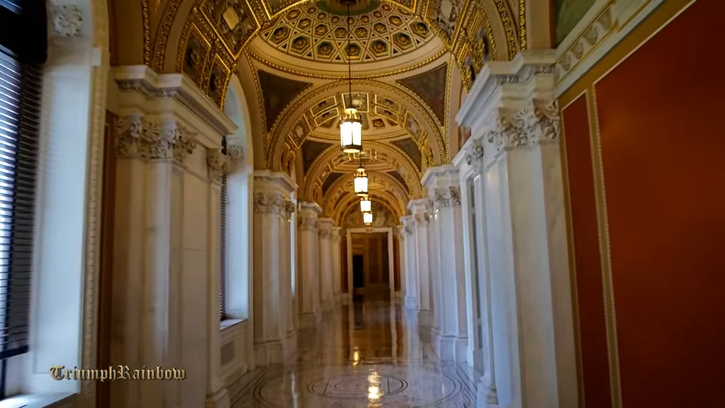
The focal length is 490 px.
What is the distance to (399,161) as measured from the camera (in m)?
18.4

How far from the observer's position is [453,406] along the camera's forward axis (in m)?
7.32

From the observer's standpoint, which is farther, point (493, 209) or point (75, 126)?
point (493, 209)

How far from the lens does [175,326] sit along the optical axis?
5551 mm

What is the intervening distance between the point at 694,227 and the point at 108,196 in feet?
17.0

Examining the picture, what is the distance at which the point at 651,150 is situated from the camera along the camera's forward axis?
3521 millimetres

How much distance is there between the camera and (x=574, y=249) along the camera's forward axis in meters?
5.04

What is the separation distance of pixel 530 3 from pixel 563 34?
54 cm

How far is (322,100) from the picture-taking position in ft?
40.7

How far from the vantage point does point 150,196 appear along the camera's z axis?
5.49 m

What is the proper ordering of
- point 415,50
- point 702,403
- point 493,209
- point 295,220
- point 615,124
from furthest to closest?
point 295,220, point 415,50, point 493,209, point 615,124, point 702,403

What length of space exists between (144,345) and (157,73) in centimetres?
297

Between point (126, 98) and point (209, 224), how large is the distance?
2180mm

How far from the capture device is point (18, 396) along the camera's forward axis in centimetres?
410

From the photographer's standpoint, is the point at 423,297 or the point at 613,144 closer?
the point at 613,144

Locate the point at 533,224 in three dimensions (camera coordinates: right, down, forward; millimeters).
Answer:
(1902, 223, 5441)

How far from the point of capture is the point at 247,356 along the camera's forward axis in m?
9.73

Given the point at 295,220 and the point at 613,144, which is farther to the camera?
the point at 295,220

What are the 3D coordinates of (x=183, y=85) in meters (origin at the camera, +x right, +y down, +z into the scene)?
(-2.03, -1.34, 5.58)

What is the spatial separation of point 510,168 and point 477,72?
2044mm

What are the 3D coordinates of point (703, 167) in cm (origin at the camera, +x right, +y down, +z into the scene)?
(208, -22, 299)

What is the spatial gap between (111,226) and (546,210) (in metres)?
4.63

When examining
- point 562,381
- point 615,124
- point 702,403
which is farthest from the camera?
point 562,381
